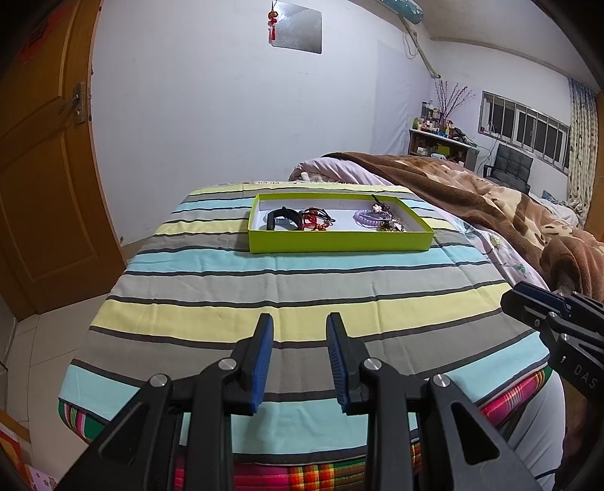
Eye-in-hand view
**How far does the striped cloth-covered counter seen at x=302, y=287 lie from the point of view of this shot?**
26.1 centimetres

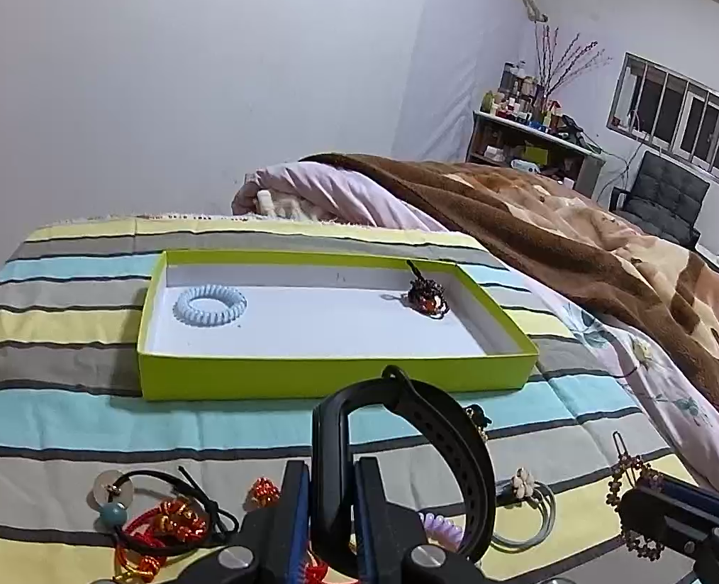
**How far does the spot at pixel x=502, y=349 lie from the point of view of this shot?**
35.2 centimetres

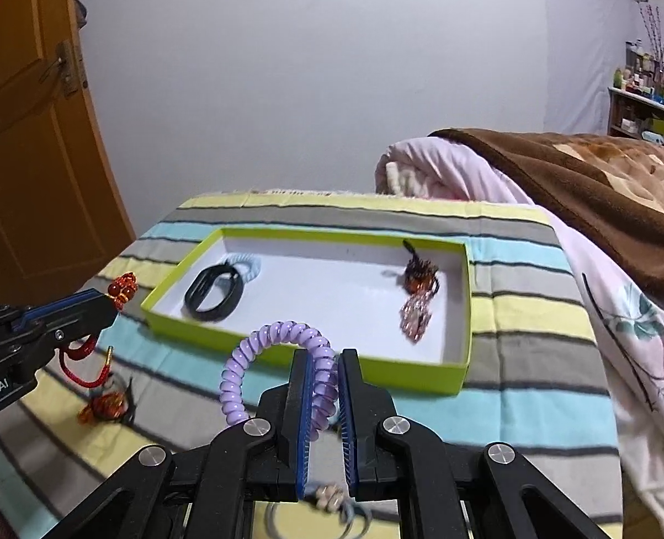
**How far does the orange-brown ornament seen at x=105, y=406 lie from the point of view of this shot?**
21.5 centimetres

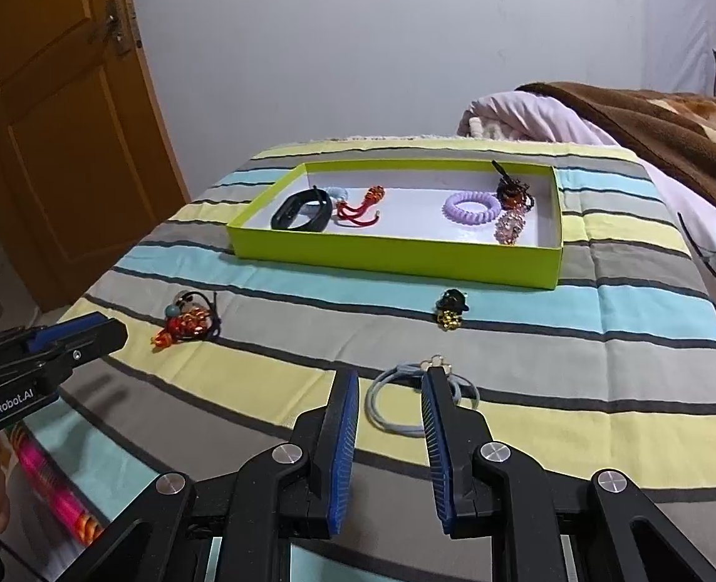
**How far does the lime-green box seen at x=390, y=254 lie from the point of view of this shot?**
27.6 centimetres

